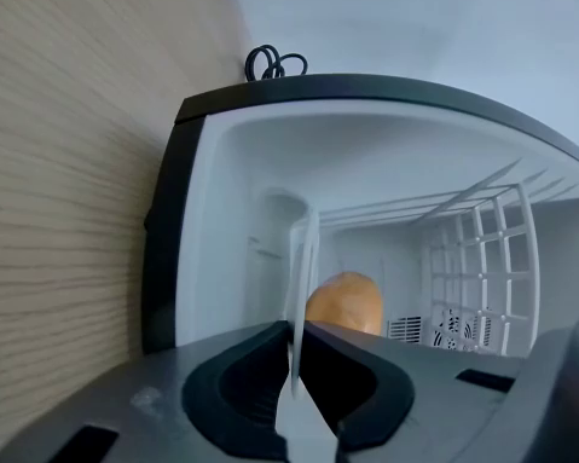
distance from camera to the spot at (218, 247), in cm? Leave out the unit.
9.2

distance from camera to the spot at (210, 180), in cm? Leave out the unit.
6.9

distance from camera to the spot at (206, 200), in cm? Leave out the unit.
6.7

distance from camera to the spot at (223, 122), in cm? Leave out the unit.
7.1

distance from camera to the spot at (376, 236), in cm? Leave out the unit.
24.0

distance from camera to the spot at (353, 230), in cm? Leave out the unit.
24.4

